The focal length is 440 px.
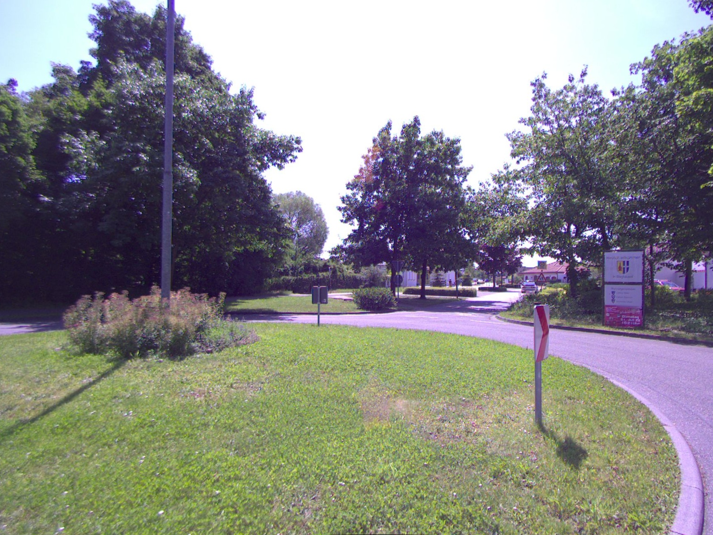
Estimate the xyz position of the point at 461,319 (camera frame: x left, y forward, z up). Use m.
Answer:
(-3.89, 15.95, -1.83)

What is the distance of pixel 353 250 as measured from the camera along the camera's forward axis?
3253cm

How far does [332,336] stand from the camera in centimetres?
823

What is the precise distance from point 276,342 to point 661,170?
17.6 meters

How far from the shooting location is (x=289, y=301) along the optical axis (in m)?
24.7

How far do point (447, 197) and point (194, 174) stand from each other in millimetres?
21190

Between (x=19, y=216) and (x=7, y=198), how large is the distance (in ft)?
2.54

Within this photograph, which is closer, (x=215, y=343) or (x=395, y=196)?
(x=215, y=343)

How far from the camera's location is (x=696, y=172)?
49.1ft

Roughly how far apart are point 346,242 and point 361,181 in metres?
4.79

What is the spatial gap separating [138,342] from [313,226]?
5011 centimetres

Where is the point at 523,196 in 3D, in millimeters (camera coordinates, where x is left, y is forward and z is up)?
(-11173, 28672, 4514)

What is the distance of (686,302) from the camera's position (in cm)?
2129

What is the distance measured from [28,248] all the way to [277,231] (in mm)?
12434

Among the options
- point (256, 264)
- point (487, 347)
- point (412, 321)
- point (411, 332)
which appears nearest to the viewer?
point (487, 347)

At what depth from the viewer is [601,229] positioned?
20482 millimetres

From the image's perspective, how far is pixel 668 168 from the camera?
1666cm

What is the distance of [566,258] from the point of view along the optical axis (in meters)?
21.1

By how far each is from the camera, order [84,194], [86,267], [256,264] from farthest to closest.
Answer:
[256,264] → [86,267] → [84,194]

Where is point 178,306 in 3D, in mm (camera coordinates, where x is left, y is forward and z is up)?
(2692, 6805, -565)

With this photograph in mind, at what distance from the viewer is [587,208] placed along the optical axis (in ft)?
57.6

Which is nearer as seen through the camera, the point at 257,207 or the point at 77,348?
the point at 77,348

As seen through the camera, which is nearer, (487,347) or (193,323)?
(193,323)
